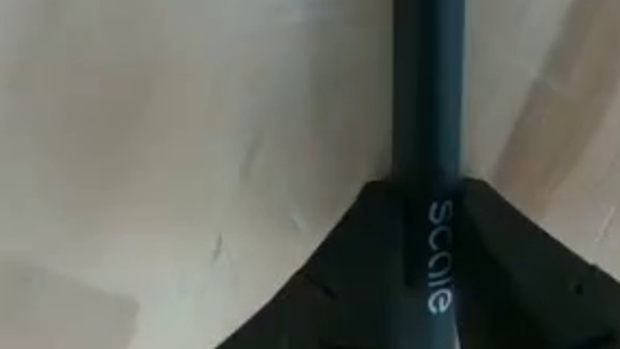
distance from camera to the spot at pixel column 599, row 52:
8.1 cm
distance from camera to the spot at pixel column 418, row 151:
8.5 cm
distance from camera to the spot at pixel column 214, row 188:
9.3 cm
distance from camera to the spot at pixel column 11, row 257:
9.9 cm
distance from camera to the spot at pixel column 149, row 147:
9.1 cm
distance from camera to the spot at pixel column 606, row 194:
8.8 cm
